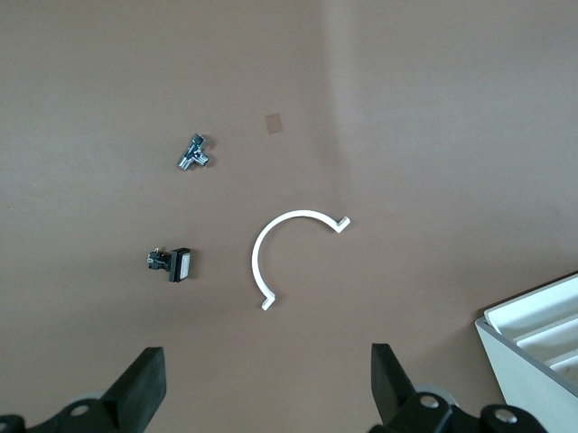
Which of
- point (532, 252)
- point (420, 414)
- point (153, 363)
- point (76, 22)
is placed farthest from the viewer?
point (532, 252)

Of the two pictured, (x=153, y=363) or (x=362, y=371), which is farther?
(x=362, y=371)

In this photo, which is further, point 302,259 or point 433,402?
point 302,259

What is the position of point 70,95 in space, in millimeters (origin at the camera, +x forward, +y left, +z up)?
(541, 344, 196)

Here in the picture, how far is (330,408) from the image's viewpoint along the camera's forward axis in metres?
0.599

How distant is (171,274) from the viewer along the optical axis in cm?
53.9

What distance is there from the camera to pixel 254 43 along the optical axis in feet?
1.765

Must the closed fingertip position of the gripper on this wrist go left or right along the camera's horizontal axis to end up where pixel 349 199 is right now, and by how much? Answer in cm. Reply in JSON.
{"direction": "right", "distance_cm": 10.4}

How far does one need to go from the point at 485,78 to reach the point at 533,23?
4.23 inches

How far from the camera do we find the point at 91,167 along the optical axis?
55.2 cm

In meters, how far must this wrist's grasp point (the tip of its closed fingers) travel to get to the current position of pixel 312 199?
0.413

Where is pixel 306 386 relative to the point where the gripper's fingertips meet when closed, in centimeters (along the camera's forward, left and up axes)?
(43.1, -3.6, -22.2)

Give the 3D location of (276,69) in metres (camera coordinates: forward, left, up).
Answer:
(0.542, 0.023, 0.234)

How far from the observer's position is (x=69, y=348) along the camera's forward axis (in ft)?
1.908

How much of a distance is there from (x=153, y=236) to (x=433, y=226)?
0.456m

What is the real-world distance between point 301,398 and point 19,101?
0.662 meters

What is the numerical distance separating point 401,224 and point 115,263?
0.471 m

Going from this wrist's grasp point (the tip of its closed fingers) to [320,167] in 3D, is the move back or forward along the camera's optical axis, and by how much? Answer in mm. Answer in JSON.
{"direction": "forward", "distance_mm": 394}

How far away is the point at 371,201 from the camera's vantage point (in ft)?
1.855

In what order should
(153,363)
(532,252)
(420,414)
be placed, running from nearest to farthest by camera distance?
(420,414)
(153,363)
(532,252)

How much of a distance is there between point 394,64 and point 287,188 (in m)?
0.256

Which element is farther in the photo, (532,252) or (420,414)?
(532,252)

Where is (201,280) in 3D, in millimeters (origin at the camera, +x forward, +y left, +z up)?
(573, 147, -98)

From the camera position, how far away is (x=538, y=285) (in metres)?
0.583

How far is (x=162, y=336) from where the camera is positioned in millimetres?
581

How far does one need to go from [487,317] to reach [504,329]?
1.31 inches

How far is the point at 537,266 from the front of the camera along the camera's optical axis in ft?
1.902
